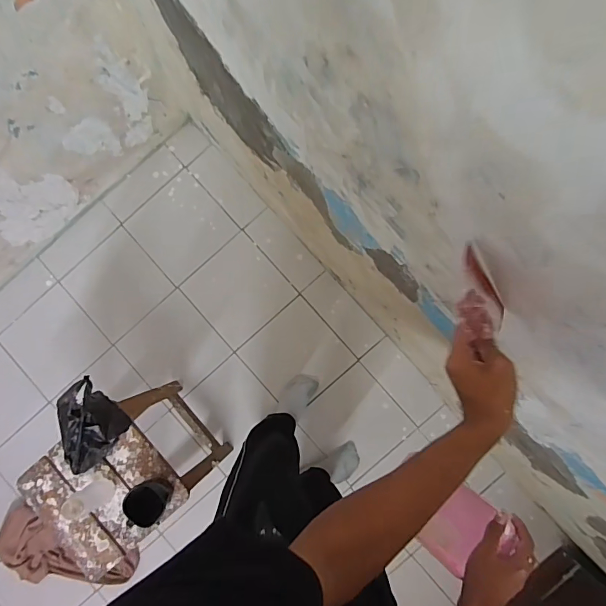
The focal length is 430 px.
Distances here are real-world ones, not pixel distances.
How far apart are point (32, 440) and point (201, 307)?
2.525 feet

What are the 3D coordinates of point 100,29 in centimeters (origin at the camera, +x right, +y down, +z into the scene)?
(-48.8, -64.8, 109.6)

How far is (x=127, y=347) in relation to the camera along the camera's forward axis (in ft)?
4.810

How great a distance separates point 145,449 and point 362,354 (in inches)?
31.08

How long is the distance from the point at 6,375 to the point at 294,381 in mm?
1023

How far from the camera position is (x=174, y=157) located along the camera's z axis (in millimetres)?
1563

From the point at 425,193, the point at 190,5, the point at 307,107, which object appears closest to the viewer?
the point at 425,193

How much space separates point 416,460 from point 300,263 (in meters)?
1.082

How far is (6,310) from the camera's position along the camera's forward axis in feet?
4.912

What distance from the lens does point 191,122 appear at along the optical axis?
61.01 inches

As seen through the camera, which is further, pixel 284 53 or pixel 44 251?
pixel 44 251

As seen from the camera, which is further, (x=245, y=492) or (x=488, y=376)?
(x=245, y=492)

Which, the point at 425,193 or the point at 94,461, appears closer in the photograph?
the point at 425,193

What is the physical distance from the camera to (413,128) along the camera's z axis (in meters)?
0.482

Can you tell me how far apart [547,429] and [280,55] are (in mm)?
768

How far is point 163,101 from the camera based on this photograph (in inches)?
55.91

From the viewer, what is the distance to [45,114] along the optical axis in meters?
1.142

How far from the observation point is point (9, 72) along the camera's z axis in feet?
3.270

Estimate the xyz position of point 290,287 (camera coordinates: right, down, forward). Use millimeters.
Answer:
(-45, -46, 1493)

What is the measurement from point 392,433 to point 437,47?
122.5cm

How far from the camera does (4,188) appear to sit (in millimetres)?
1213

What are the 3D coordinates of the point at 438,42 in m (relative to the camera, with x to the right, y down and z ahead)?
(0.108, -0.206, 0.372)

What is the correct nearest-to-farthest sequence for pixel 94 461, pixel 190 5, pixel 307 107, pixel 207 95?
pixel 307 107
pixel 190 5
pixel 94 461
pixel 207 95
